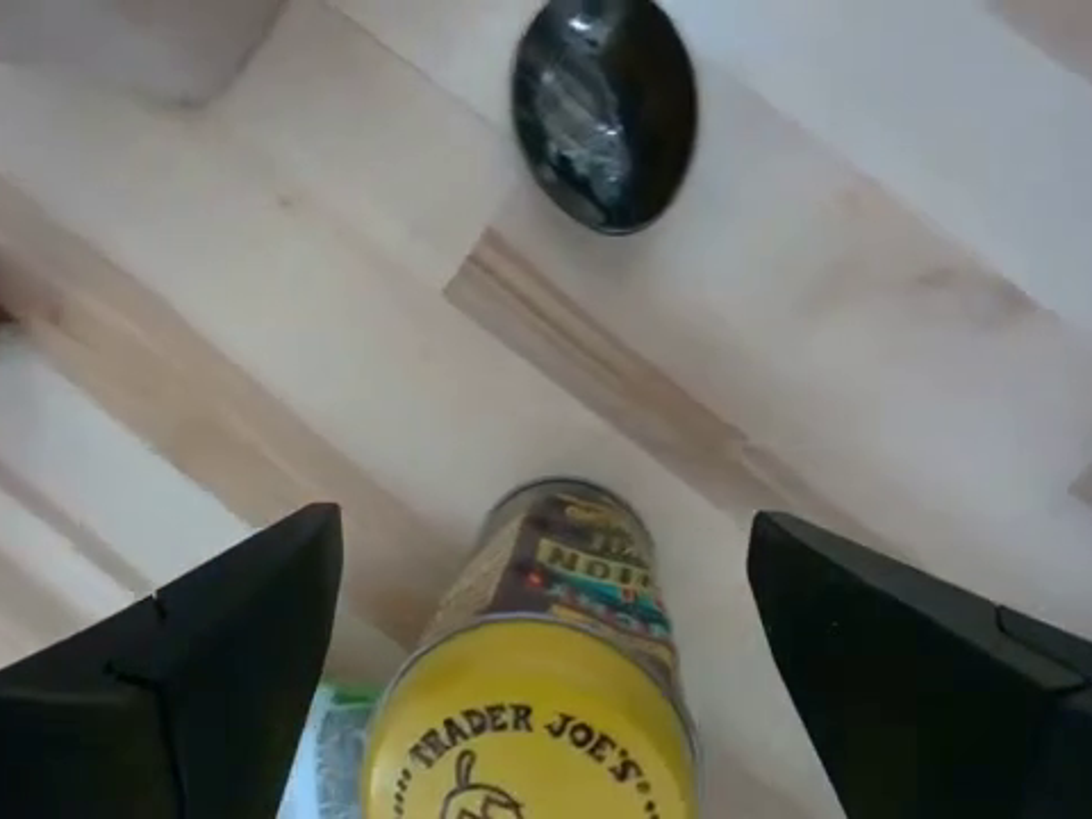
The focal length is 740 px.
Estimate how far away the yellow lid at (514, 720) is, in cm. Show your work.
True size ≈ 4.4 cm
Endpoints: (374, 720), (681, 720)
Apparent size = 681 - 374 = 307 px
Depth = focal length * true size / apparent size = 740 * 4.4 / 307 = 10.6 cm
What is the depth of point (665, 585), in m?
0.20
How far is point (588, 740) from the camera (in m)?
0.10
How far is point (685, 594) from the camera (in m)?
0.20
